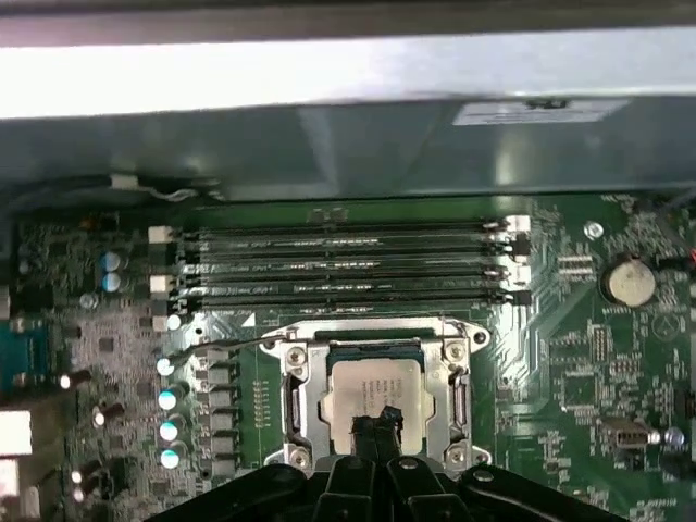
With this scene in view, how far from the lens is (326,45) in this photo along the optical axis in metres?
0.043

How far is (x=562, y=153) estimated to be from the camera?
0.122 m

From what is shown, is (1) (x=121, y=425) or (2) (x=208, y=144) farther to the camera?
(1) (x=121, y=425)

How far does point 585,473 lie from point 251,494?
0.559 feet

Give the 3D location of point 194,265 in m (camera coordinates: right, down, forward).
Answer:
(-0.068, 0.000, 0.191)

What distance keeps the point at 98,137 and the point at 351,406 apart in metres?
0.140

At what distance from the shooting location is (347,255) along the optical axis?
19.2cm

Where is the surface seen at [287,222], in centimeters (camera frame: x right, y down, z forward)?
(-2.6, -2.0, 19.3)

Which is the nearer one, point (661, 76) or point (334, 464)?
point (661, 76)

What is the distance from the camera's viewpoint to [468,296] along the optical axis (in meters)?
0.192

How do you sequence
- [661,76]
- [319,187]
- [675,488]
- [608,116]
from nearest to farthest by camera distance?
[661,76] < [608,116] < [319,187] < [675,488]

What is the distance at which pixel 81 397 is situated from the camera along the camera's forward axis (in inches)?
7.76

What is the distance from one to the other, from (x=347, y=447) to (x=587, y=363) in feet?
0.377

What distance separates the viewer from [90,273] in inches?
7.72

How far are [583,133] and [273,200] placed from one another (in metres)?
0.128

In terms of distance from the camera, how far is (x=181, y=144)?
10.8 centimetres

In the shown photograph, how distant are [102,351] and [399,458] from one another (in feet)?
0.491

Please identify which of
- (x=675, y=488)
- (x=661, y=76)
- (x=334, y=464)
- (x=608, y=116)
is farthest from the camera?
(x=675, y=488)

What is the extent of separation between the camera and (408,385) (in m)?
0.187

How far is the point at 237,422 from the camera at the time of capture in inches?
7.72

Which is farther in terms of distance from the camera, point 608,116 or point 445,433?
point 445,433

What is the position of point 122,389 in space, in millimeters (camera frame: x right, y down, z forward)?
(-103, 57, 197)

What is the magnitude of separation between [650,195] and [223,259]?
0.635 feet
